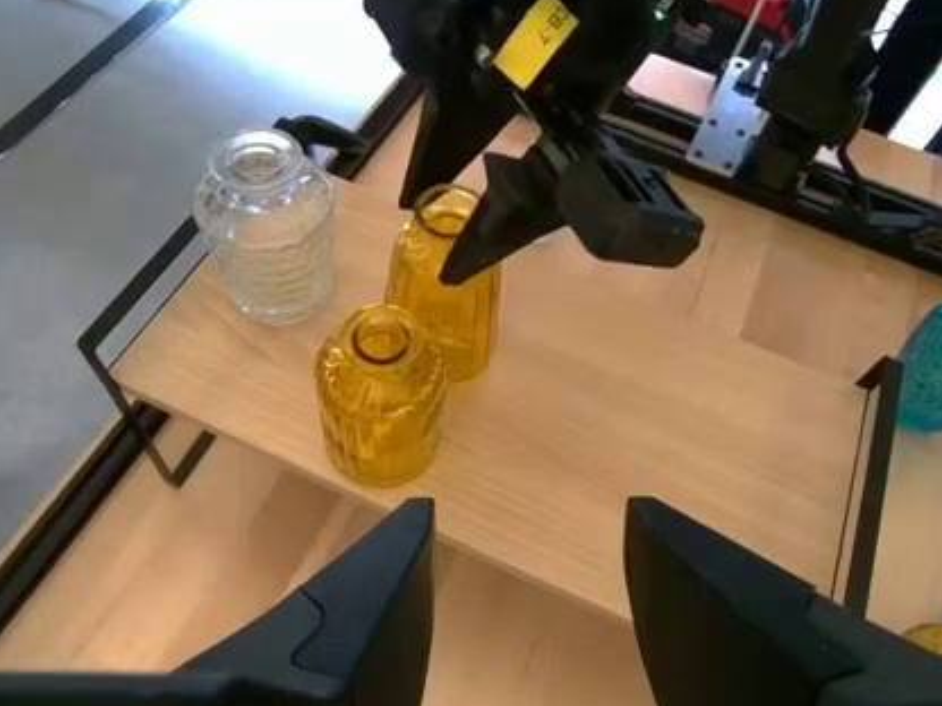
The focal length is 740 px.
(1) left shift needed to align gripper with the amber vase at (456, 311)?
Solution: Yes.
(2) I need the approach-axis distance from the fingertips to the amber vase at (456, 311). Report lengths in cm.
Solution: 26.7 centimetres.
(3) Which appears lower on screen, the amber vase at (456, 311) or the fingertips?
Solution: The fingertips.
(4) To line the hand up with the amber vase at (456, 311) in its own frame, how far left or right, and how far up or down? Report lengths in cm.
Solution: Left by 1.3 centimetres, down by 2.9 centimetres.
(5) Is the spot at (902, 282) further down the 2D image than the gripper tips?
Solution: No.
